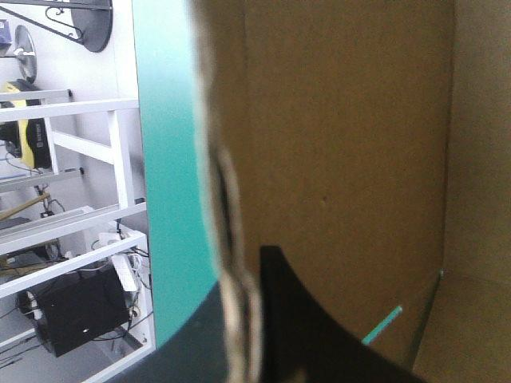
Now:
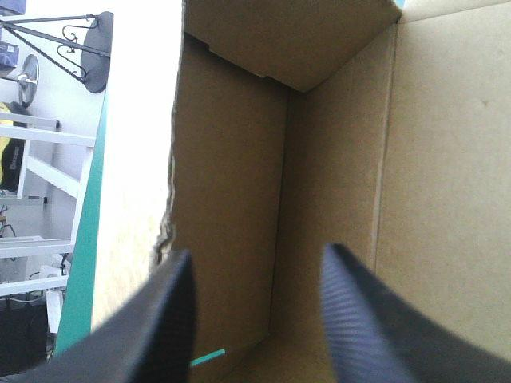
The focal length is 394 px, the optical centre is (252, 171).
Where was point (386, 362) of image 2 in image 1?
on the gripper
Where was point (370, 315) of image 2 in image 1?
on the gripper
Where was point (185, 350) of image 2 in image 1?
on the gripper
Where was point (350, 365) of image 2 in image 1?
on the gripper
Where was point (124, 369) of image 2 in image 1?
on the gripper
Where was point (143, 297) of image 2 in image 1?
on the gripper
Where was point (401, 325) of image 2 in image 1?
on the gripper
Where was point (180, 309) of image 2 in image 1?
on the gripper
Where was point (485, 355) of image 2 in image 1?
on the gripper
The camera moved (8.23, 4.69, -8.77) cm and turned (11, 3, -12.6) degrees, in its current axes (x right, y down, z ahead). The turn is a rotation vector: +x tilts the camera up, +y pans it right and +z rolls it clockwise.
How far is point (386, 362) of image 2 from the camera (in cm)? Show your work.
In image 1: it moves with the camera, so can't triangulate
Depth ≈ 6.5 cm
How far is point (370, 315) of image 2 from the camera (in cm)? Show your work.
In image 1: it moves with the camera, so can't triangulate
Depth ≈ 7.8 cm
